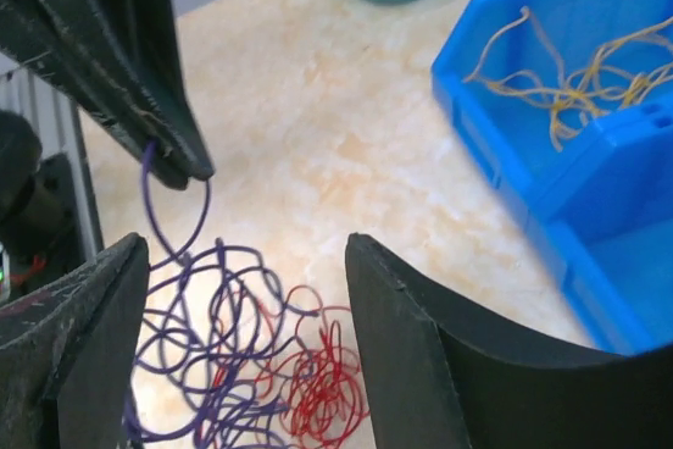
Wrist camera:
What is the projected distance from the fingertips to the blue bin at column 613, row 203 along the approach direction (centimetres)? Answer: 11.4
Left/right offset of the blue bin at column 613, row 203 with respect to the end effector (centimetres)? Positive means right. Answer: 22.3
